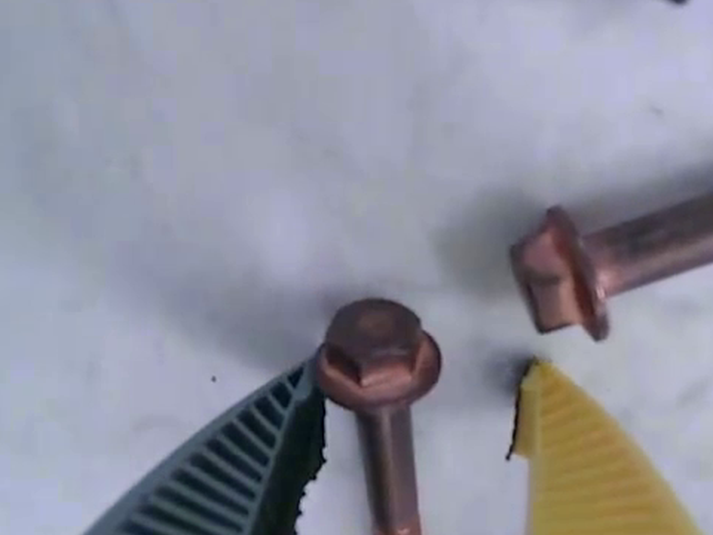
the spot at pixel <395, 284> distance from viewpoint - 0.12m.
camera-to-spot at pixel <437, 332> distance - 0.13m.
farther from viewpoint the spot at pixel <424, 534> vs the spot at pixel <467, 21> - The spot at pixel <424, 534>.
depth at the spot at pixel <658, 201> - 0.12m.
the spot at pixel <437, 332> to the spot at pixel <658, 201> straight line - 0.05m.
depth to the spot at pixel <504, 257> - 0.12m.
depth of the spot at pixel <372, 237> - 0.12m.
